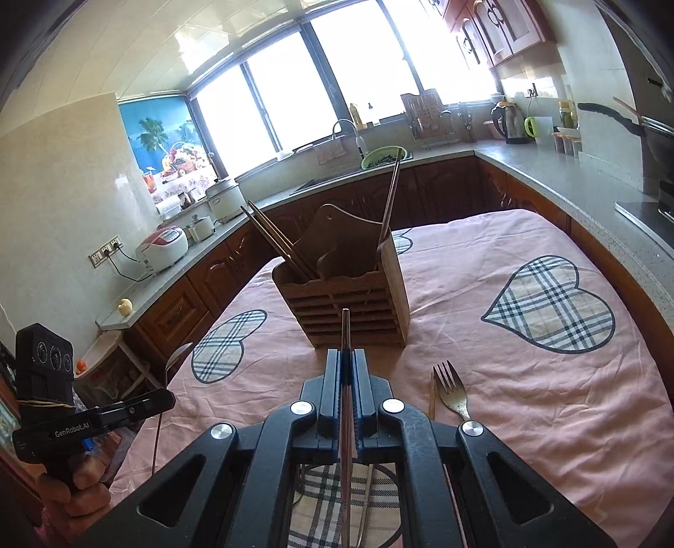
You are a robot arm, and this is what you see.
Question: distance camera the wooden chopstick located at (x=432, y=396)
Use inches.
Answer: 9.0 in

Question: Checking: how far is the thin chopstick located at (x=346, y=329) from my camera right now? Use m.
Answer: 0.130 m

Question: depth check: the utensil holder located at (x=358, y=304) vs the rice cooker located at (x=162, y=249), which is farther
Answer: the rice cooker

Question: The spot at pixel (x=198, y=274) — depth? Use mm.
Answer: 1121 mm

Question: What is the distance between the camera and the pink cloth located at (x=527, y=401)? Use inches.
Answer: 7.1 in

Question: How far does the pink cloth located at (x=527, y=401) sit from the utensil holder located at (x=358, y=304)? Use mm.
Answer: 211 mm

